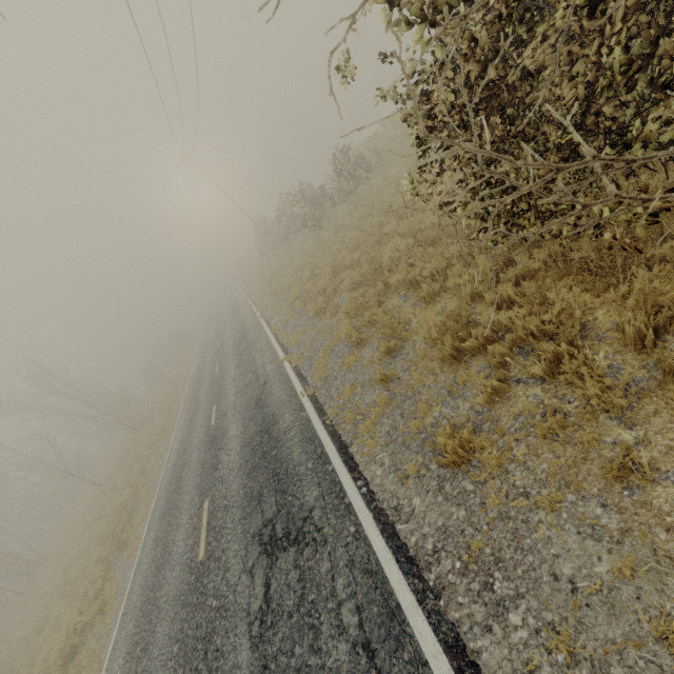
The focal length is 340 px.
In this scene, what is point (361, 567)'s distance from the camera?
4.10 metres

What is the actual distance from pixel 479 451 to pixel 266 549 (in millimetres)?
3881

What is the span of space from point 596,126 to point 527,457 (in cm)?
339

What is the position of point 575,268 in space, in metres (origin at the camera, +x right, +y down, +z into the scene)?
(3.51, -1.02, 4.96)

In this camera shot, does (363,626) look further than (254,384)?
No

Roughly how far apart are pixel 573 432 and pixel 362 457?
10.2ft

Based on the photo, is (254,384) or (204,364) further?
(204,364)

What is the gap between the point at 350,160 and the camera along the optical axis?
19.3m

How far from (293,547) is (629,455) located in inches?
176

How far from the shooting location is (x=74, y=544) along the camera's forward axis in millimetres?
17625

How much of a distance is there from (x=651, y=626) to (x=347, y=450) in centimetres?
411

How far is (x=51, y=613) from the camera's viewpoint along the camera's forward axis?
1391 cm

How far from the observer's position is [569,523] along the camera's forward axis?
3000mm

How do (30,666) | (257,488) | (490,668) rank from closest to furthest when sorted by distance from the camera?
1. (490,668)
2. (257,488)
3. (30,666)

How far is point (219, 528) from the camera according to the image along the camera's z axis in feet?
23.5

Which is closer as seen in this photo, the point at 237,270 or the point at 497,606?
the point at 497,606

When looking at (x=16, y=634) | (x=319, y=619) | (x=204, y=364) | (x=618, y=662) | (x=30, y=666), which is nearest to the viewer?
(x=618, y=662)

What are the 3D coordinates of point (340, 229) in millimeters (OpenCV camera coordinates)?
(189, -5540, 17297)

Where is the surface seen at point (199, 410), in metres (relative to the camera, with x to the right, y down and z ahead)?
(-6.35, 3.38, 15.57)

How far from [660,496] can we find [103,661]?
38.1ft

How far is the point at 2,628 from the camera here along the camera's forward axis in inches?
790

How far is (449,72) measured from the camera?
10.5 ft

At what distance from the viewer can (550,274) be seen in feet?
17.2
